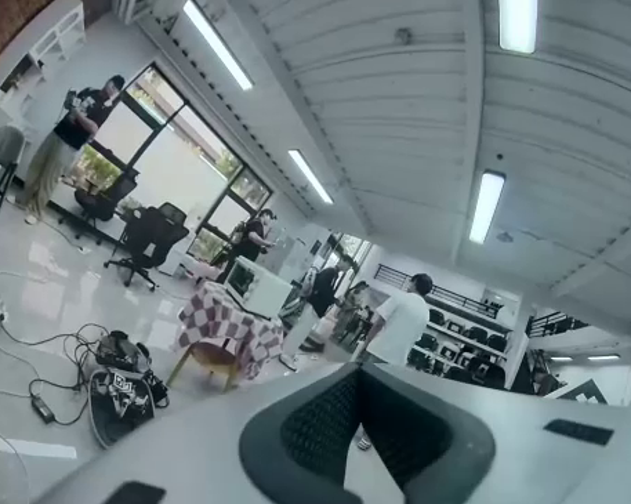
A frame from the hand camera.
Which of pixel (347, 153) and pixel (228, 280) is the camera farther from?
Answer: pixel (347, 153)
Tell me the distance from the viewpoint to pixel (370, 115).
Answer: ~2.03 m
Can you tell how far pixel (178, 300) is from the camera?
Answer: ~2.65 m
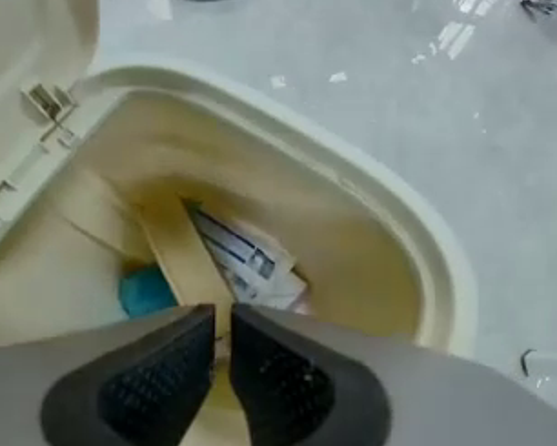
Tell me the distance from the viewpoint to pixel (470, 64).
Answer: ~0.76 m
Can you tell how far pixel (366, 126) is from the camera?
Answer: ~0.63 m
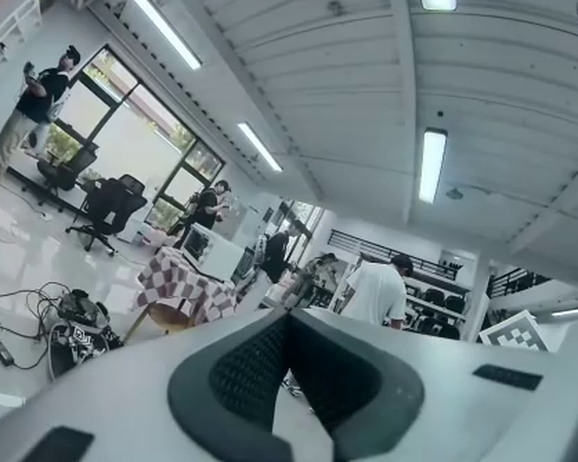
Tell me the distance from the viewpoint to pixel (129, 58).
Answer: ~2.35 m
Can you tell how far pixel (476, 278) is from the camera?
Answer: ~2.71 m
